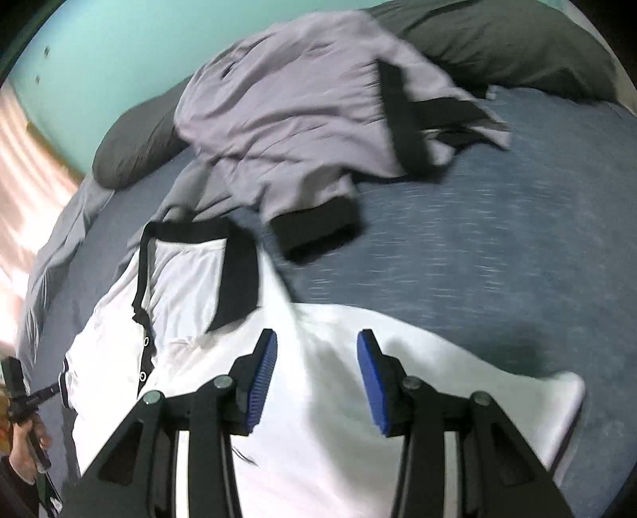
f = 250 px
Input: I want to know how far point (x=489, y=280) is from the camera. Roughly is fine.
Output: 0.14 meters.
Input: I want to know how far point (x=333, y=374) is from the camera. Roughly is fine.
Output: 0.14 meters.
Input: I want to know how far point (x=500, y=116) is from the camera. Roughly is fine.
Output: 0.23 meters.
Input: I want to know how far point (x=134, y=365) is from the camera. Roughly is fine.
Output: 0.21 meters.
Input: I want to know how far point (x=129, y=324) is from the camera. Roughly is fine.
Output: 0.25 meters.
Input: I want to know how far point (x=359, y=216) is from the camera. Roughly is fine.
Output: 0.21 meters.
